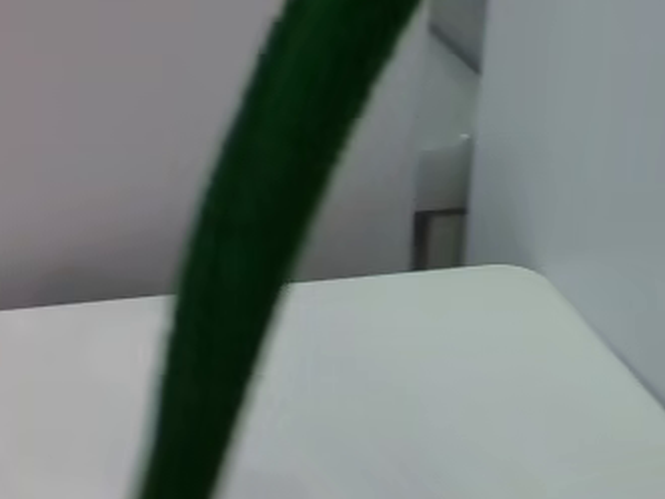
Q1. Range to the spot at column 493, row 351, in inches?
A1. 28.5

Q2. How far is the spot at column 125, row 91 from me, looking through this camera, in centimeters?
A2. 79.9

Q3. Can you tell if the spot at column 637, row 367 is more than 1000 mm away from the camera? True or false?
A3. False

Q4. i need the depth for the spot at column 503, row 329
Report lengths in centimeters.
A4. 75.1

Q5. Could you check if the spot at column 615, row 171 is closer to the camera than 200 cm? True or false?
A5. True

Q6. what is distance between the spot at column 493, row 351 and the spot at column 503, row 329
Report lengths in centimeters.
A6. 3.1

